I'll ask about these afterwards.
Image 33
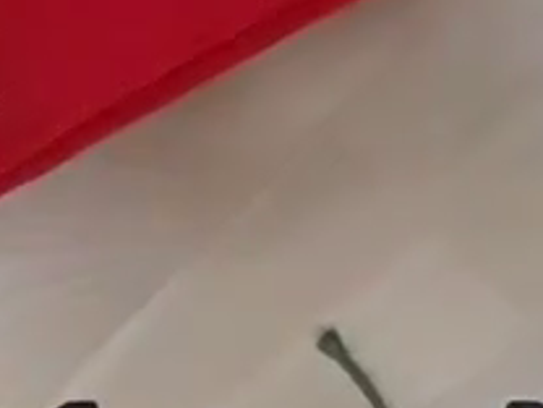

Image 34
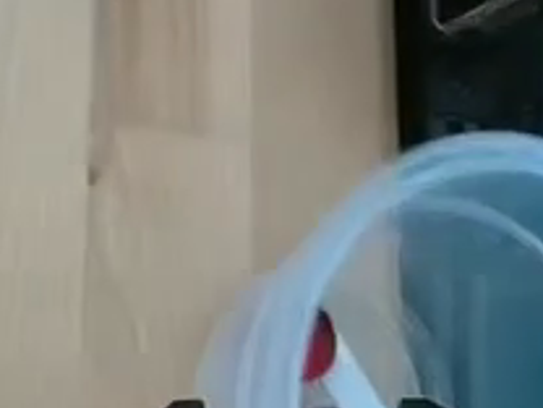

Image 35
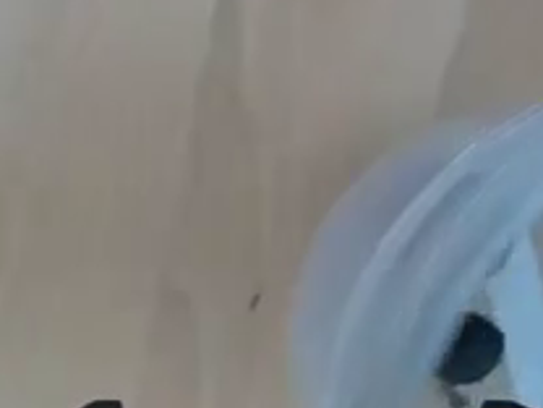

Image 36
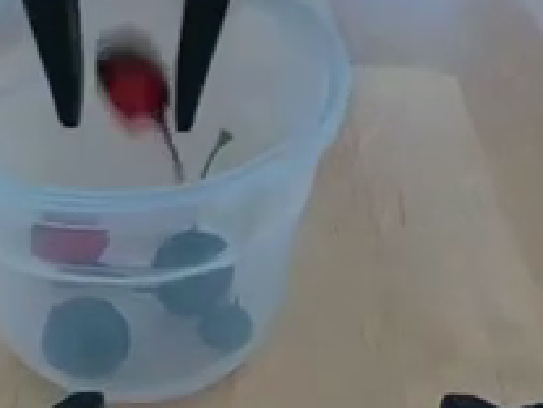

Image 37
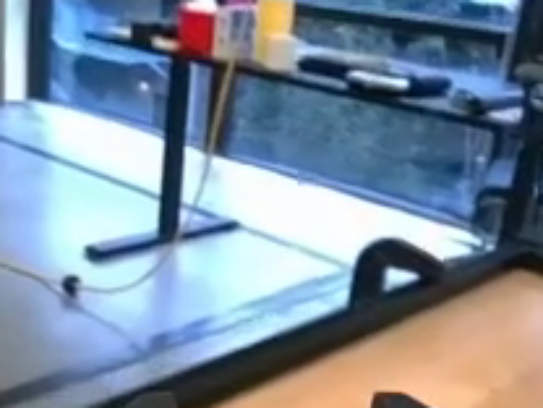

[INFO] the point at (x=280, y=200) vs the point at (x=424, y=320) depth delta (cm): 277.6
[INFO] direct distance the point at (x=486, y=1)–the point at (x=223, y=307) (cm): 159.1
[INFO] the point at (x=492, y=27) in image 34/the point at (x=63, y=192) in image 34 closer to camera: point at (x=63, y=192) in image 34
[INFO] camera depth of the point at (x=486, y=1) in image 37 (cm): 319.0
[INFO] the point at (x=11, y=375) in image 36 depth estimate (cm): 22.9
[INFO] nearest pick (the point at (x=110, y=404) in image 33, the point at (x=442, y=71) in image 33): point at (x=442, y=71) in image 33
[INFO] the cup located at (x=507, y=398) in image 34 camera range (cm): 24.7
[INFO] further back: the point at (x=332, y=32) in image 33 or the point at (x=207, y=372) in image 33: point at (x=207, y=372) in image 33
